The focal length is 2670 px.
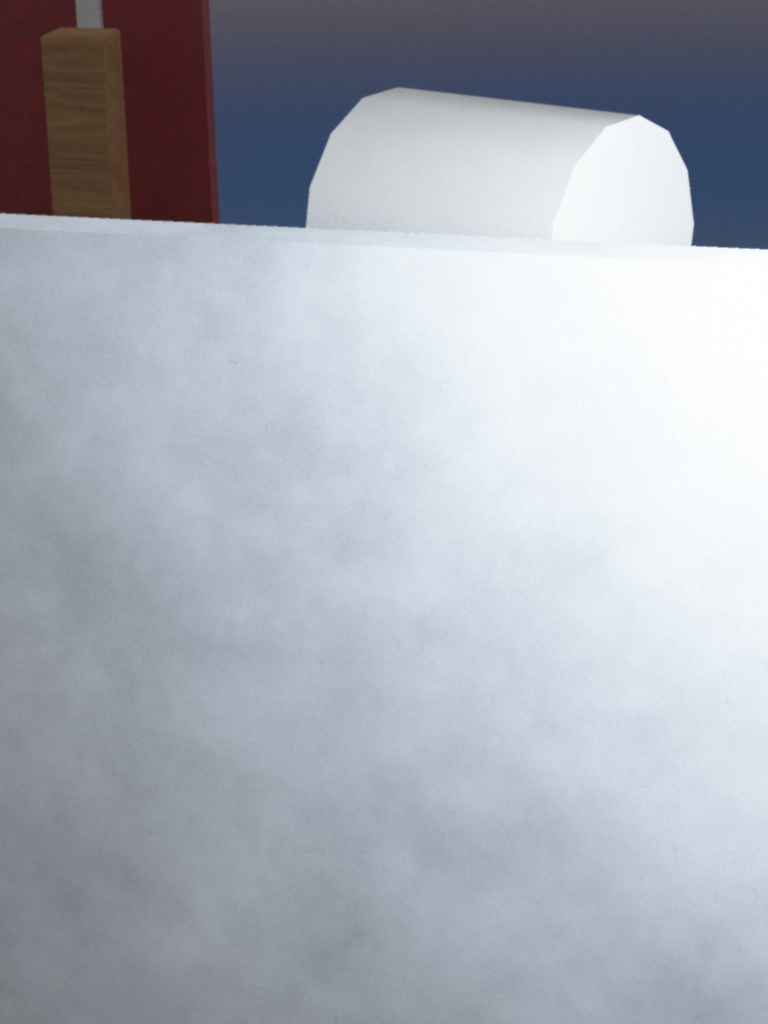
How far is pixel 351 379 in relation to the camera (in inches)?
36.16

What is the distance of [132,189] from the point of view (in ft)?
14.209

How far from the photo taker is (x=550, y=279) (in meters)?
0.885

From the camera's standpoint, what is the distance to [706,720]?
3.027ft

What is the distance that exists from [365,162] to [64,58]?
312.2 centimetres

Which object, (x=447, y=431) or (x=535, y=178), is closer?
(x=447, y=431)

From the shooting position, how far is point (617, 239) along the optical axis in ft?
3.449

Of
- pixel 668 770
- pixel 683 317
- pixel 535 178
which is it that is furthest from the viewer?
pixel 535 178

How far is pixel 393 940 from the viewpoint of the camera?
3.248 feet

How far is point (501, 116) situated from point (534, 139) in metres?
0.025

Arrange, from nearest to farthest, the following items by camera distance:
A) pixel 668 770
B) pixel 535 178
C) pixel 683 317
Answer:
pixel 683 317
pixel 668 770
pixel 535 178

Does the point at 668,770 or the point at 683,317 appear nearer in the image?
the point at 683,317

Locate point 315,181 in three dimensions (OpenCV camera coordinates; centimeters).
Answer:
(-2.8, -13.4, 107.8)

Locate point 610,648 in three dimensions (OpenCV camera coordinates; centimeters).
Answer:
(7.8, 4.7, 92.4)

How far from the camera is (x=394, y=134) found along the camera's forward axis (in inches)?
42.09

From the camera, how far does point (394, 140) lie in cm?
106.6

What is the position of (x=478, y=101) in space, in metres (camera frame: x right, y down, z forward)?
(0.038, -0.166, 1.082)

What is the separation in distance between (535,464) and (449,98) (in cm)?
23.7

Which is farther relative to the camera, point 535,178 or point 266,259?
point 535,178

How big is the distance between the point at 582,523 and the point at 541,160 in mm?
180

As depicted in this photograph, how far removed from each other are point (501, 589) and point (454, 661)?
34mm

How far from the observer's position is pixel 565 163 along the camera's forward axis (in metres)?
1.019

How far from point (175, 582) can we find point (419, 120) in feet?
0.752
